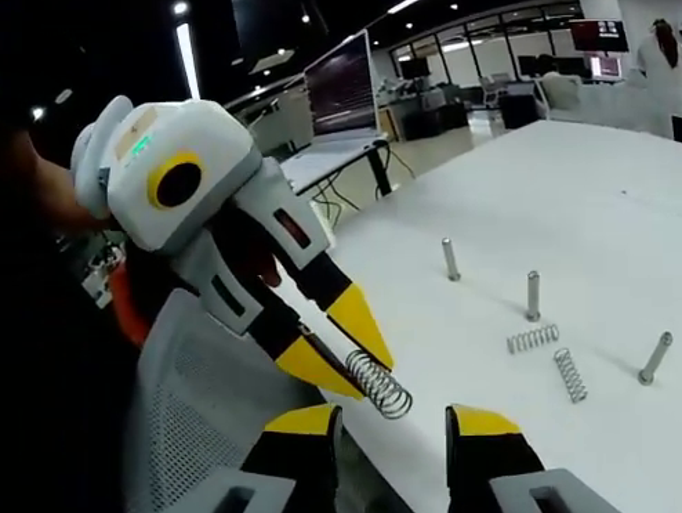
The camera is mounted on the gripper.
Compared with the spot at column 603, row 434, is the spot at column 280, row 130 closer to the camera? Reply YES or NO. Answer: NO.
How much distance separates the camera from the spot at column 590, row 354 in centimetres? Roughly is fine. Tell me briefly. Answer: The depth is 18 cm.
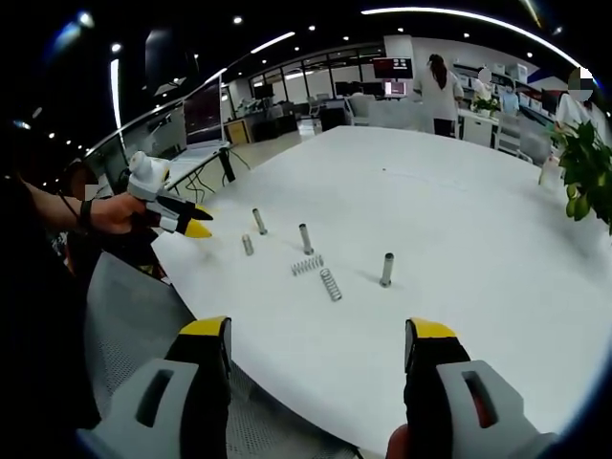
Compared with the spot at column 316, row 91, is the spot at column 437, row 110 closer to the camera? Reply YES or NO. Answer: YES.
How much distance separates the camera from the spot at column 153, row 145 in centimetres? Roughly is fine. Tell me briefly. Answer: The depth is 404 cm.
